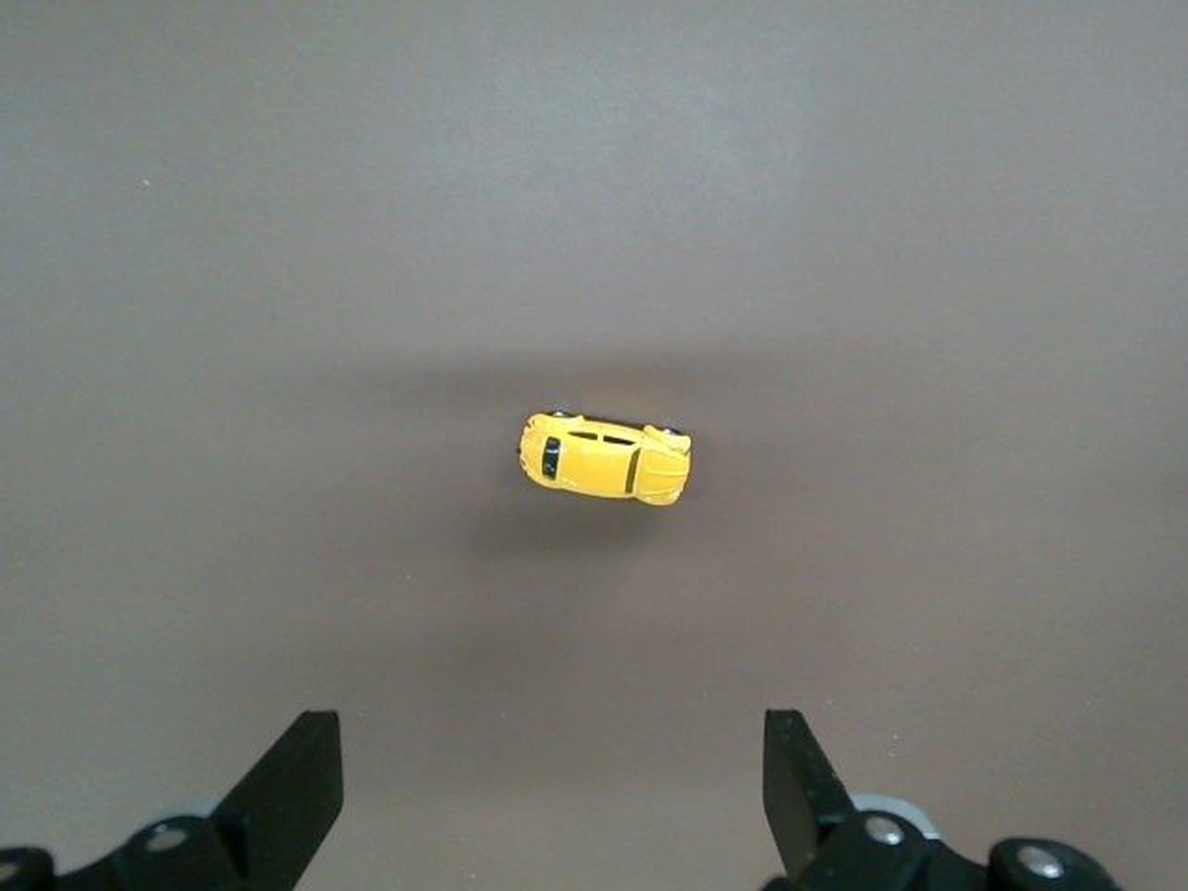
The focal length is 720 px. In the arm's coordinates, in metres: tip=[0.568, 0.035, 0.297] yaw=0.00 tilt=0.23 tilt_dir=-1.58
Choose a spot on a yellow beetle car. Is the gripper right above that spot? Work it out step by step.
Yellow beetle car: pixel (576, 453)
Where the gripper would land: (583, 402)
Offset right in the image ≈ -0.003 m
Offset up in the image ≈ -0.022 m
Image right, in the arm's axes = (cos(yaw), sin(yaw)) = (cos(0.00), sin(0.00)) = (1.000, 0.000)
Image up, in the arm's axes = (-sin(yaw), cos(yaw)) = (0.000, 1.000)
Move = offset right · image right + offset up · image up = -0.003 · (1.000, 0.000) + (-0.022) · (0.000, 1.000) = (-0.003, -0.022) m
Goal = tip + move = (0.568, 0.035) + (-0.003, -0.022) = (0.565, 0.013) m
Distance to move = √((-0.003)² + (-0.022)²) = 0.022 m
Lined up (within 0.02 m)? 0.022 ≥ 0.02, so no
